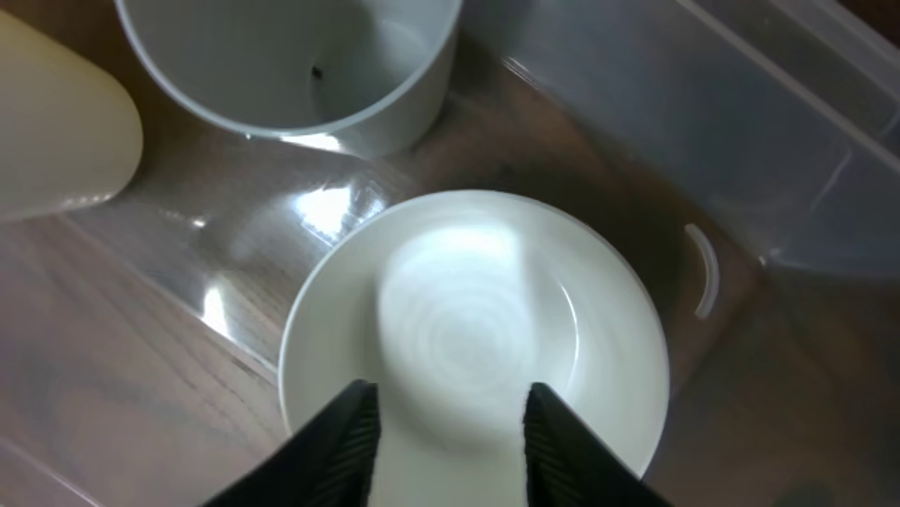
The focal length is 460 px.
Query: Using camera axes x right, y down, z forward, what displacement in cm would take the gripper's fingertips to the white cup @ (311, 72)?
Result: (-5.4, -10.7, 8.8)
